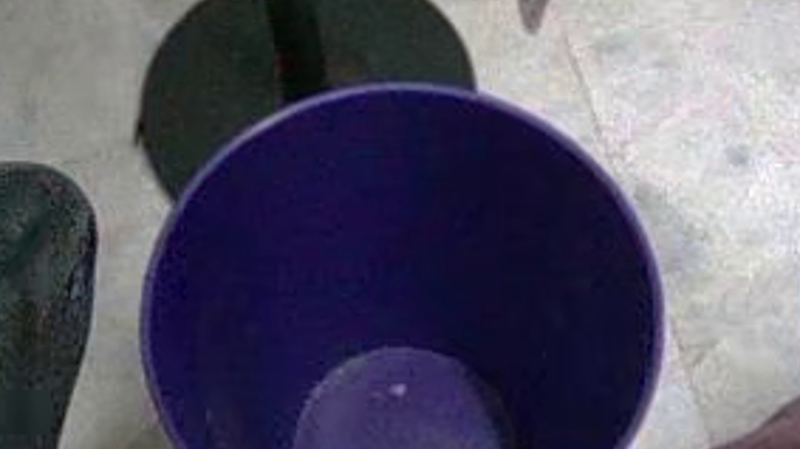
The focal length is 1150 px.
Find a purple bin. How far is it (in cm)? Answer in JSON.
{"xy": [402, 317], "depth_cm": 83.8}
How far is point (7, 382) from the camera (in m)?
0.080
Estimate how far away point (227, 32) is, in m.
0.991
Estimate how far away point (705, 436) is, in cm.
83.8
